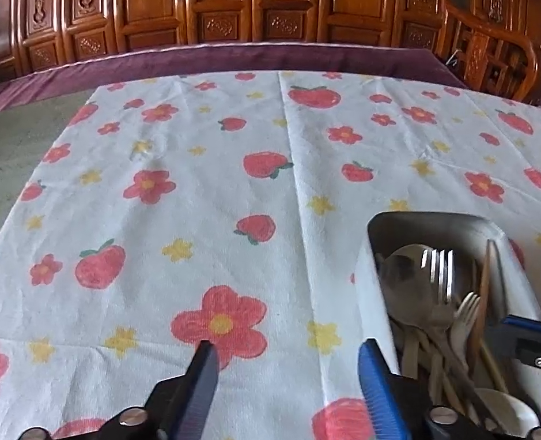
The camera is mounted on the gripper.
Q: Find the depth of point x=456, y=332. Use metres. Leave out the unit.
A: 0.21
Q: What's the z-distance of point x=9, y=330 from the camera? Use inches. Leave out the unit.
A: 9
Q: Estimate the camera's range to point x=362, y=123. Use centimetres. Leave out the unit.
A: 46
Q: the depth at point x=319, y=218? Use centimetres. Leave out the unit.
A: 32
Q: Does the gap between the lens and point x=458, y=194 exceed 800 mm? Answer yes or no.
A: no
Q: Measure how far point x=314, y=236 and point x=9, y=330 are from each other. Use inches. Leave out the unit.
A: 11
